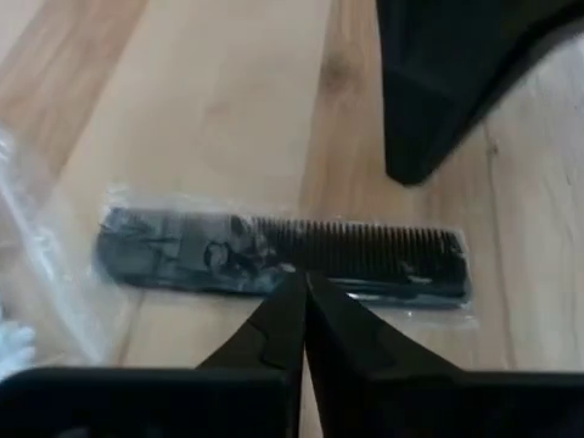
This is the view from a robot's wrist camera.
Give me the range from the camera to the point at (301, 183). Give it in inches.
The camera is 5.9 inches from the point at (301, 183).
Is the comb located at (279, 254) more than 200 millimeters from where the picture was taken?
no
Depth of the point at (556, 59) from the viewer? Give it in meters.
0.205 meters.
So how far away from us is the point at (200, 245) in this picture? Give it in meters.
Close to 0.133 meters.
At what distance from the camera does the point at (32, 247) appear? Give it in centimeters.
The depth is 12.2 centimeters.
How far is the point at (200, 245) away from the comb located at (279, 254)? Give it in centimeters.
About 2.7 centimeters apart.
